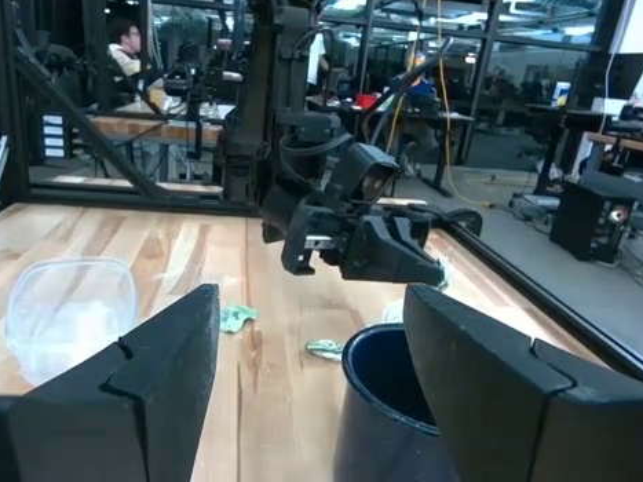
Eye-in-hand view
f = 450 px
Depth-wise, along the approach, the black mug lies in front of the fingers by 4 cm.
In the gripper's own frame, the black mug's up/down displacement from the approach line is 9 cm down.
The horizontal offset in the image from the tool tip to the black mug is 4 cm right.
